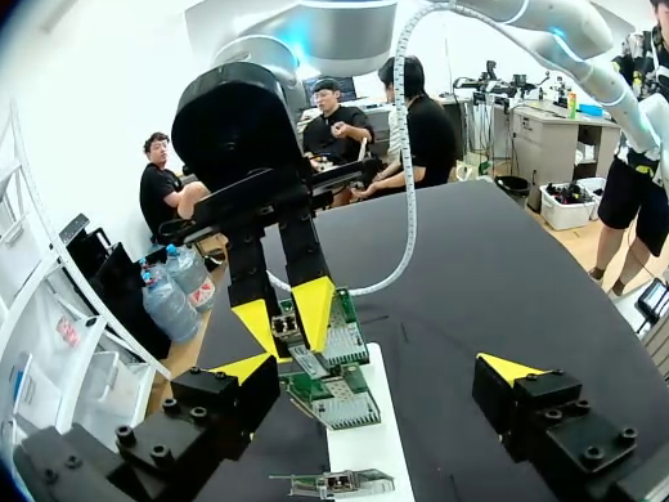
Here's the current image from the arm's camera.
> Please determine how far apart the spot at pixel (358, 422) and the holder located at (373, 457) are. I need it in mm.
45
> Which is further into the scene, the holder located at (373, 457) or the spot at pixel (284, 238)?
holder located at (373, 457)
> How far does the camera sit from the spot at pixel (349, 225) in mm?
606
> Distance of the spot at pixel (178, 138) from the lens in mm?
120
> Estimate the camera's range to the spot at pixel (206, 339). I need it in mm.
435
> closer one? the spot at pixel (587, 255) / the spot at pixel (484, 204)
spot at pixel (484, 204)
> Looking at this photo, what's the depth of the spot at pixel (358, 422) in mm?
244
